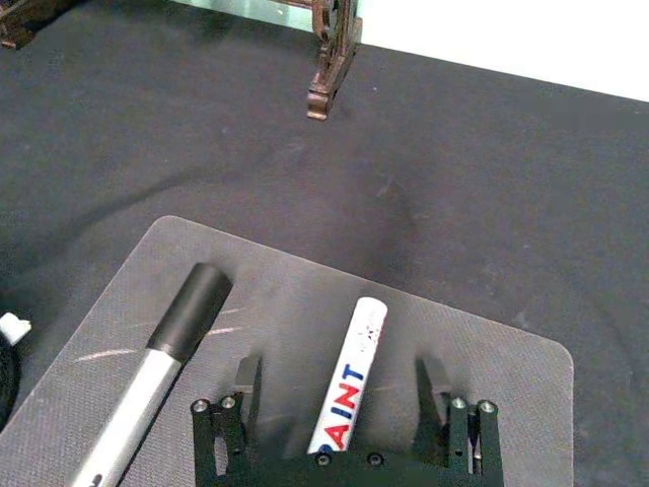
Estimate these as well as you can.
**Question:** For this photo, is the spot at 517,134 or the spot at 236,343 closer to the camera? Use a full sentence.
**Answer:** Measured from the camera, the closer of the spot at 517,134 and the spot at 236,343 is the spot at 236,343.

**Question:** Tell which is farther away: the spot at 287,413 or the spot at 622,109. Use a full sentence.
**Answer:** For the spot at 287,413 versus the spot at 622,109, the deeper object is the spot at 622,109.

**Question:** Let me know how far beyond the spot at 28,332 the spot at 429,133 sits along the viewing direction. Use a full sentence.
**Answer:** The camera's distance to the spot at 429,133 is greater than its distance to the spot at 28,332 by 0.079 metres.

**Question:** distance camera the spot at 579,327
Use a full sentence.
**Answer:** The camera depth at the spot at 579,327 is 0.197 metres.

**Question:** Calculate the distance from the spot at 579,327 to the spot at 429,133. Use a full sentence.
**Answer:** From the spot at 579,327 to the spot at 429,133 it is 0.147 metres.

